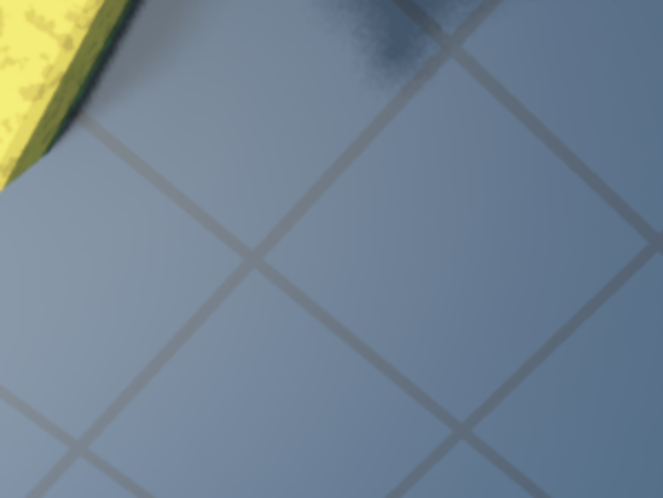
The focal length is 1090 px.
**Question:** does the camera sit more than 0.14 meters from the spot at (x=312, y=211)
**Answer:** yes

**Question:** Please determine how far apart the spot at (x=456, y=408) and the spot at (x=275, y=249) are. Give it in m.
**Answer:** about 0.053 meters

**Question:** What is the true 3D distance from the spot at (x=454, y=401) to the spot at (x=624, y=162)? Give it in m.
**Answer:** about 0.063 meters

**Question:** From where this photo was taken, how far away is the spot at (x=624, y=162)? Give it in m.
**Answer:** about 0.217 meters

**Question:** Tell me the distance from the viewpoint to the spot at (x=173, y=361). Give it in m.
**Answer:** about 0.238 meters

**Question:** Tell me the distance from the viewpoint to the spot at (x=350, y=209). Give it in m.
**Answer:** about 0.224 meters

**Question:** camera to the spot at (x=454, y=401) distance pls
Give it in m.
**Answer:** about 0.237 meters

